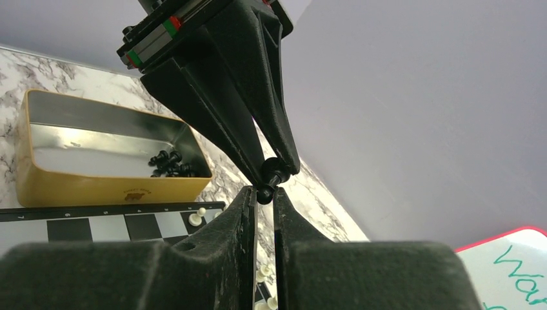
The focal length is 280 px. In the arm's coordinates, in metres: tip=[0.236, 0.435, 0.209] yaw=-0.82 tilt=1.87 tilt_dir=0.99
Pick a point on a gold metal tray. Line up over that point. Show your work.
Gold metal tray: pixel (88, 143)
Spot straight below the gripper: (265, 192)
Gap right in the picture ≈ -0.143 m
Gap up in the picture ≈ 0.181 m
Picture right, in the arm's axes = (cos(yaw), sin(yaw)) = (cos(-0.82), sin(-0.82)) = (0.682, -0.731)
Picture up, in the arm's axes = (-sin(yaw), cos(yaw)) = (0.731, 0.682)
Move = gap right × picture right + gap up × picture up = -0.143 × (0.682, -0.731) + 0.181 × (0.731, 0.682) = (0.035, 0.228) m
New position = tip + move = (0.236, 0.435) + (0.035, 0.228) = (0.271, 0.663) m
Length of the move = √(0.035² + 0.228²) = 0.231 m
Already lined up (within 0.02 m)? 0.231 ≥ 0.02, so no
